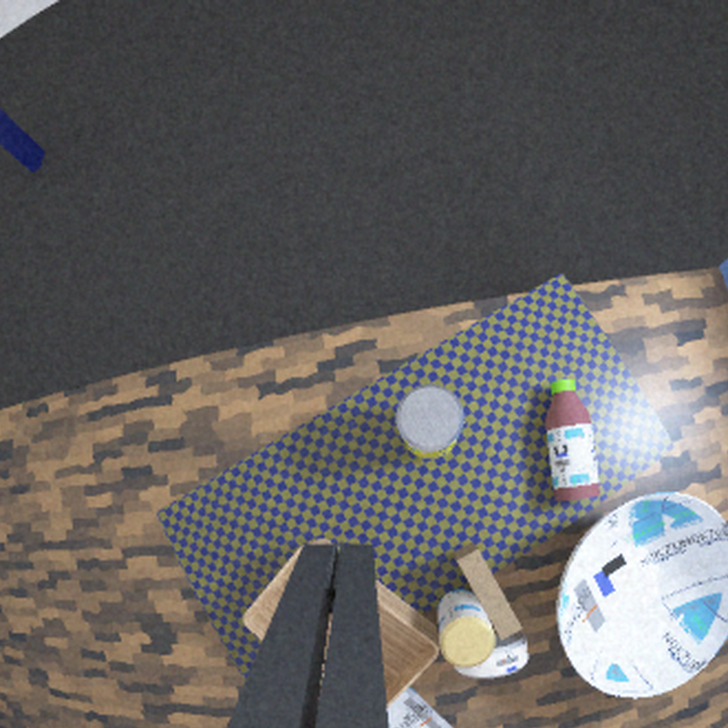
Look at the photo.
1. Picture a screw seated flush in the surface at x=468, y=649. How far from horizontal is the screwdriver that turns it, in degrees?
89
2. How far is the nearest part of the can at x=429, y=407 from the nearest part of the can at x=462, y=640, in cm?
16.1
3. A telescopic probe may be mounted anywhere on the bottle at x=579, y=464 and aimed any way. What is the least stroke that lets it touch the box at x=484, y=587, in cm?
10.6
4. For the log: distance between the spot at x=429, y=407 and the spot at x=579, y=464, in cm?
19.0
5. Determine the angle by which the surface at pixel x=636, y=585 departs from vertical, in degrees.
90
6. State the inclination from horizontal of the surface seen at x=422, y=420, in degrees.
0
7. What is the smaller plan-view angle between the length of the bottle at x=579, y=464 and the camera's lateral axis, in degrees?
86
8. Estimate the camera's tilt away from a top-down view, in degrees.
17
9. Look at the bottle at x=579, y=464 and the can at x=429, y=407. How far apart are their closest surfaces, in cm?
10.4
